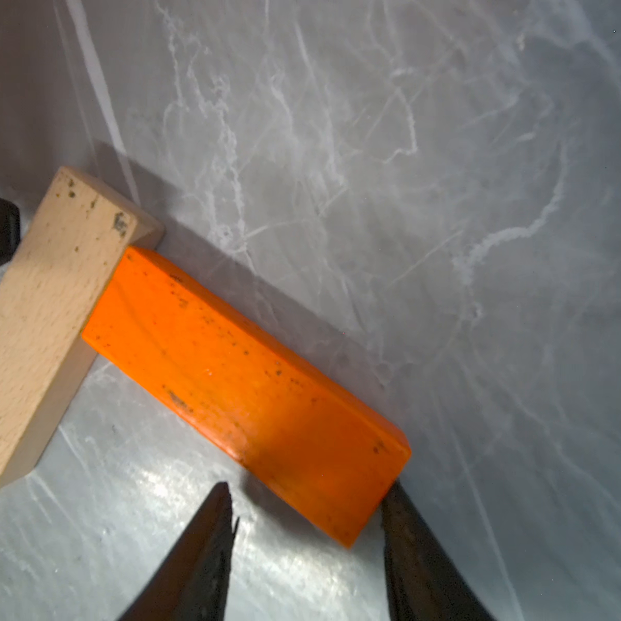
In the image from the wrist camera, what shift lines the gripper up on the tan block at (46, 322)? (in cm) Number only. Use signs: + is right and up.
-7.7, 3.8
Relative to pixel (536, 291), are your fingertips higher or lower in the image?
lower
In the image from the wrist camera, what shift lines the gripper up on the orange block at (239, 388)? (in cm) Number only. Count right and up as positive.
-1.9, 2.7
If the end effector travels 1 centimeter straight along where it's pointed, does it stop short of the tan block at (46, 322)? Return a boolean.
true
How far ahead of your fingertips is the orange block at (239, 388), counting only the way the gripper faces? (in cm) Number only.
1.1
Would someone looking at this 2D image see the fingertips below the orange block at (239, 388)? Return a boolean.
true
